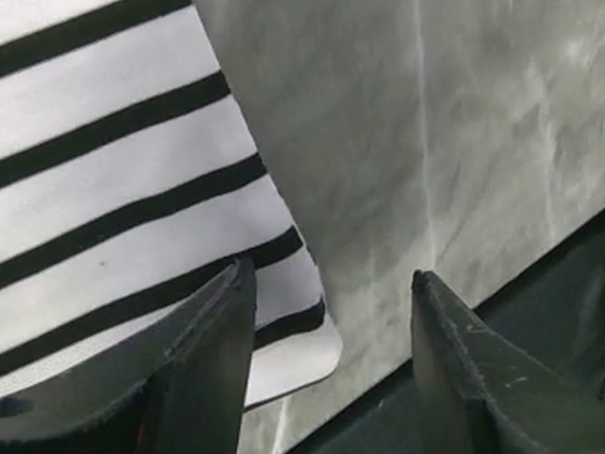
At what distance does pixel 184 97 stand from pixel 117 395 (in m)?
0.07

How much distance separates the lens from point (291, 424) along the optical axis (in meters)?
0.19

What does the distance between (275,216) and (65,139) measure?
1.84 inches

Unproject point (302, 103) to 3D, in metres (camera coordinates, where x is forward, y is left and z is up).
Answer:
(0.150, 0.000, 0.027)

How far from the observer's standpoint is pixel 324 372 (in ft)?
0.59

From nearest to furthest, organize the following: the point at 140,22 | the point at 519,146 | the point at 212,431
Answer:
the point at 212,431 → the point at 140,22 → the point at 519,146

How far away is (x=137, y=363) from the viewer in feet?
0.31

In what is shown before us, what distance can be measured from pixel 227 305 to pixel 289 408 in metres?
0.07

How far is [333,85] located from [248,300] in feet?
0.16

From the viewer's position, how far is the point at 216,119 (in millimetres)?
145

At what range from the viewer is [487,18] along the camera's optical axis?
0.16 metres

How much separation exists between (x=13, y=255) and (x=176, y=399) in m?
0.07

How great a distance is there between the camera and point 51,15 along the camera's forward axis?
0.13 meters

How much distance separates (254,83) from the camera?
0.476 feet

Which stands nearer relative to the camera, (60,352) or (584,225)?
(60,352)

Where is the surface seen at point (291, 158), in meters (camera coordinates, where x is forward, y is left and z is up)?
(0.155, 0.002, 0.015)

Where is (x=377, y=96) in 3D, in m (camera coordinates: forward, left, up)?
(0.156, -0.017, 0.029)

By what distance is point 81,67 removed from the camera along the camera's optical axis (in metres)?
0.13

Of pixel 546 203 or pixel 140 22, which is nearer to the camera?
pixel 140 22

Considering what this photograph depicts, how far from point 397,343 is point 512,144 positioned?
0.06 m

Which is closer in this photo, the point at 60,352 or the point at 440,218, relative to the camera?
the point at 60,352

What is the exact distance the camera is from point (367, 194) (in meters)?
0.17

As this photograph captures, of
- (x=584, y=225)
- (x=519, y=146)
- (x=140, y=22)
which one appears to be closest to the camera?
(x=140, y=22)
